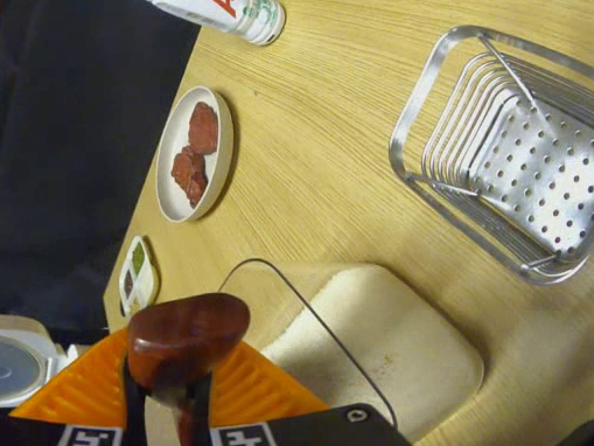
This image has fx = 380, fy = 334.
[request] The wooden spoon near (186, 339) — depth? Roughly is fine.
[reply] The depth is 0.09 meters.
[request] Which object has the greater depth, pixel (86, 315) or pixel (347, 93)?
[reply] I think pixel (86, 315).
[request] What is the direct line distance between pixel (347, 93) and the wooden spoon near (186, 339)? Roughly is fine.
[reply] It comes to 0.29 meters.
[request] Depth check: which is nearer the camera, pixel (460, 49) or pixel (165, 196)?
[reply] That's pixel (460, 49).
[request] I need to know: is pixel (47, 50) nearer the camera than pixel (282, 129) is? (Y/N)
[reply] N
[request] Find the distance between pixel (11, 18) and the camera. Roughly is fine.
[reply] It's about 0.41 meters away.
